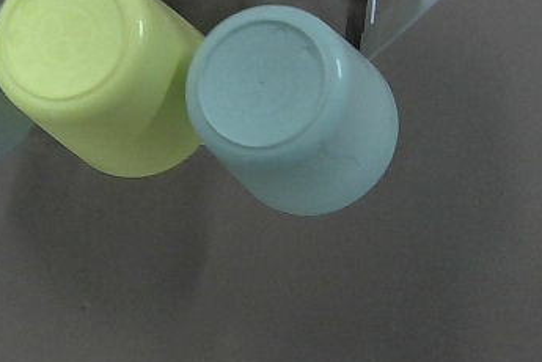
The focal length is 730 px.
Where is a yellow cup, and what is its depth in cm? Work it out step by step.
Position in the image: (93, 57)
Endpoints: (54, 135), (157, 0)
Span in the image = √((157 - 54)² + (135 - 0)²) = 170 px
Real span ≈ 5.8 cm
Distance = focal length × real span / span in the image = 730 × 5.8 / 170 = 24.9 cm
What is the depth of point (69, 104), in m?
0.23
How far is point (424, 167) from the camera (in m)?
0.40
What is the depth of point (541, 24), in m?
0.41
